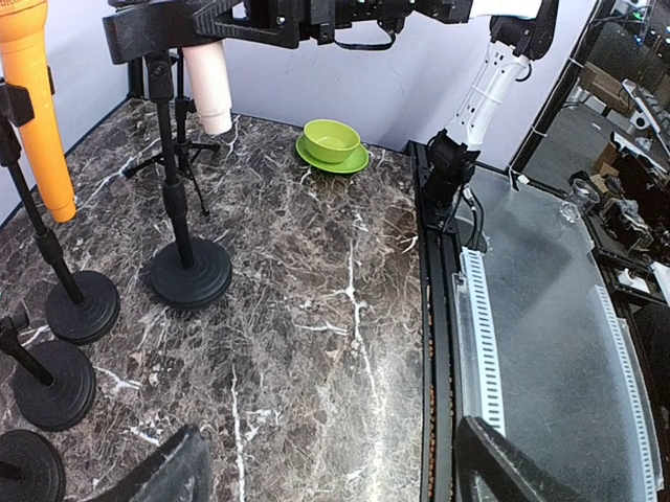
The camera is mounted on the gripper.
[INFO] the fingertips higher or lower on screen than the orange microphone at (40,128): lower
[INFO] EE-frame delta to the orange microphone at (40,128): left 21.7cm / up 9.2cm / forward 15.5cm
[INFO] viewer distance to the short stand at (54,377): 31.6cm
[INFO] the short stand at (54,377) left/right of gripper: left
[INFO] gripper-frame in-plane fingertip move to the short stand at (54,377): left 31.7cm / down 17.3cm
